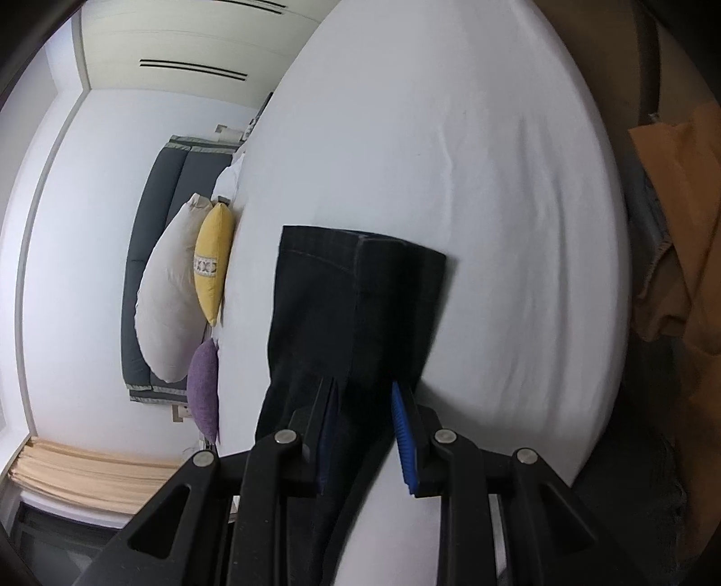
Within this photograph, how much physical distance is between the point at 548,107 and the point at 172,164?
7.876ft

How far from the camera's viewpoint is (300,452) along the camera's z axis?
7.6 cm

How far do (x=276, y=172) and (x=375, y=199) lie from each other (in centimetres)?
42.4

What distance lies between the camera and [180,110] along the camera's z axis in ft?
5.211

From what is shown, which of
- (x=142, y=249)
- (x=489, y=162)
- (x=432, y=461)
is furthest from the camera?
(x=142, y=249)

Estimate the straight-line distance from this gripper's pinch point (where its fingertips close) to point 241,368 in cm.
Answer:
55.1

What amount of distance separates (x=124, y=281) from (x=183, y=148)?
1136mm

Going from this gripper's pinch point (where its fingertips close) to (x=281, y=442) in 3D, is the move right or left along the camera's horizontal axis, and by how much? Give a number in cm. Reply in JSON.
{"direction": "left", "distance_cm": 2.6}

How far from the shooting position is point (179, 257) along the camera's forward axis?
1.119m

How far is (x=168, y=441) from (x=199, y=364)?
1.505m

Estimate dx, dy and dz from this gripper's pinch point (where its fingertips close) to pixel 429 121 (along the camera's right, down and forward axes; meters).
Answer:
(0.051, -0.180, 0.043)

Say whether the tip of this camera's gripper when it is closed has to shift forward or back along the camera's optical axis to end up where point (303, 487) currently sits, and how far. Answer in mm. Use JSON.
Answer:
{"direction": "back", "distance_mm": 65}

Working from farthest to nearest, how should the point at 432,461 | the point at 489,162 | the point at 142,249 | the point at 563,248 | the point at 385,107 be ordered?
the point at 142,249 > the point at 385,107 > the point at 489,162 > the point at 563,248 > the point at 432,461

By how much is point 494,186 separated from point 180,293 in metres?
1.432

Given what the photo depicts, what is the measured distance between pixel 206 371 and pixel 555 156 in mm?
1206

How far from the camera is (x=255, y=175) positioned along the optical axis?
0.790 meters

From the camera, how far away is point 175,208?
1.637 m

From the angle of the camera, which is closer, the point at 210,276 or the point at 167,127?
the point at 210,276

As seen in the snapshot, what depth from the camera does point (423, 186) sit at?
0.173 metres

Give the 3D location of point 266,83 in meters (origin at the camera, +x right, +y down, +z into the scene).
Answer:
(-0.837, -1.999, 1.738)

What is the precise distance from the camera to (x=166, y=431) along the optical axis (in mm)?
1759

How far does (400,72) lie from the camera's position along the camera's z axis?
0.678 feet

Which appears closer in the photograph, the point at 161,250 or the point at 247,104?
the point at 161,250

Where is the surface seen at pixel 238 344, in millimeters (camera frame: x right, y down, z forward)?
(-312, 87, 654)

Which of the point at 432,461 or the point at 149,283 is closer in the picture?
the point at 432,461

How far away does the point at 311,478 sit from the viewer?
6.5 centimetres

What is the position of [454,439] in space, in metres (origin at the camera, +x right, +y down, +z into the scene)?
(0.029, 0.040, 0.076)
